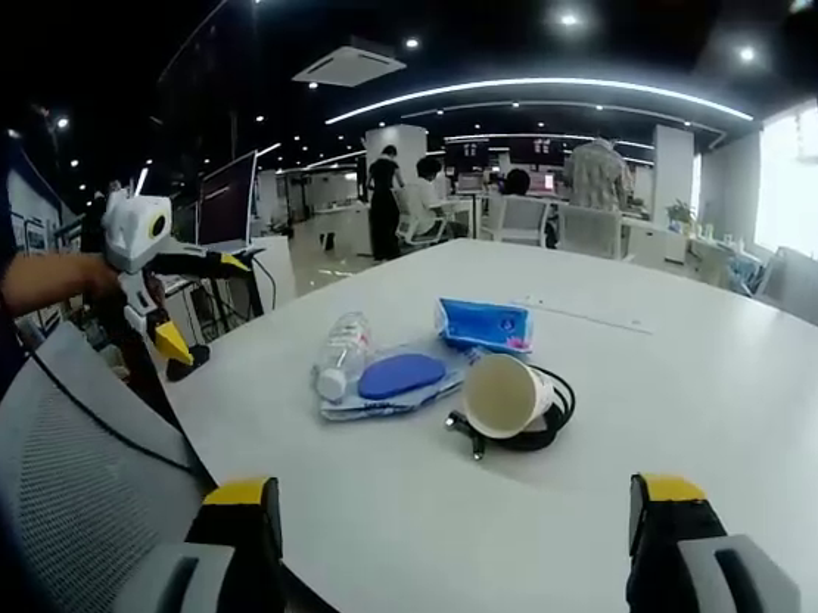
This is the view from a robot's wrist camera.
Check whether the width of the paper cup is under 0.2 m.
Yes.
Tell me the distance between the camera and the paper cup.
About 0.257 m.
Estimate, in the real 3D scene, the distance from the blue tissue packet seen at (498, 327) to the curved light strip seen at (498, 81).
About 4.420 m.
